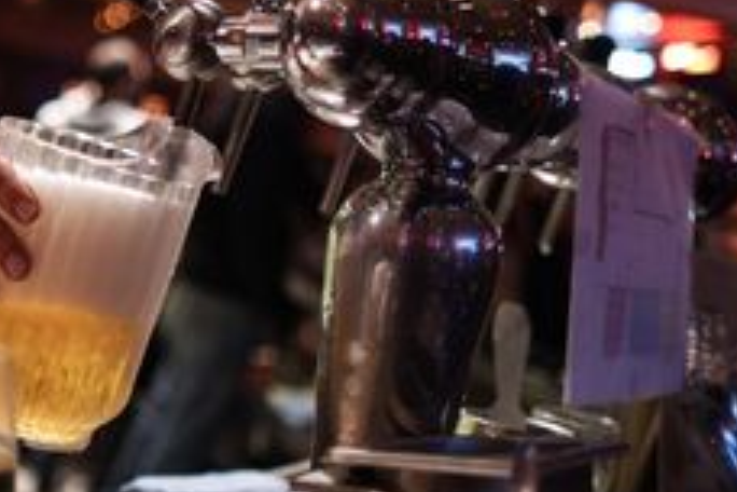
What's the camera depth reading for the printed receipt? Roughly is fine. 1.4 metres
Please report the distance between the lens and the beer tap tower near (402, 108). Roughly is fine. 1.4 metres
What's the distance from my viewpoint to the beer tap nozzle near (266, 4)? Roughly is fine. 1.4 metres
